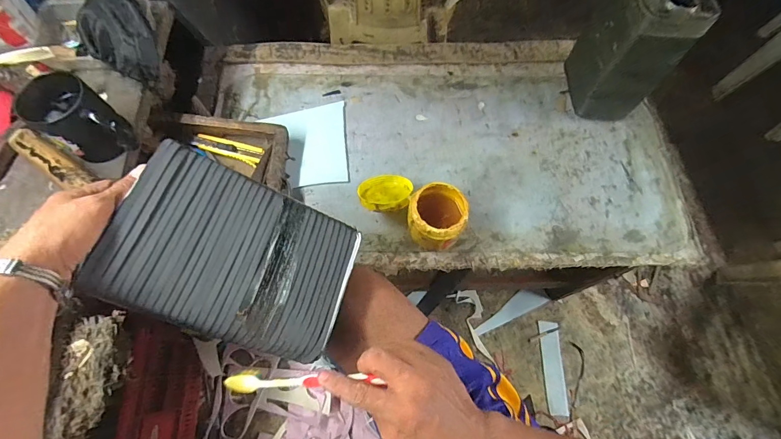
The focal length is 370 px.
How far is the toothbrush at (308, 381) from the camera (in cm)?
35.5
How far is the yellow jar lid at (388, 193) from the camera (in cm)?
61.8
